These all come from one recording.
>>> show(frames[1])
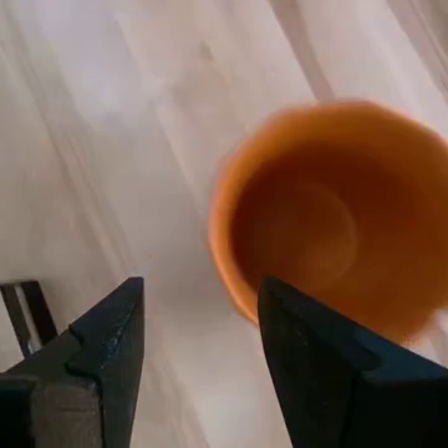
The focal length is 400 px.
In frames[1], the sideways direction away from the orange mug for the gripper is left.
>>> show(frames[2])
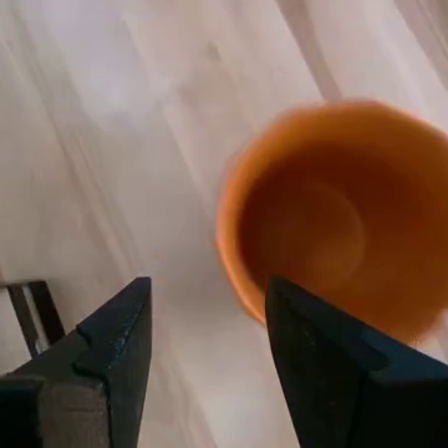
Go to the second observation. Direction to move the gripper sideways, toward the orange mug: right.
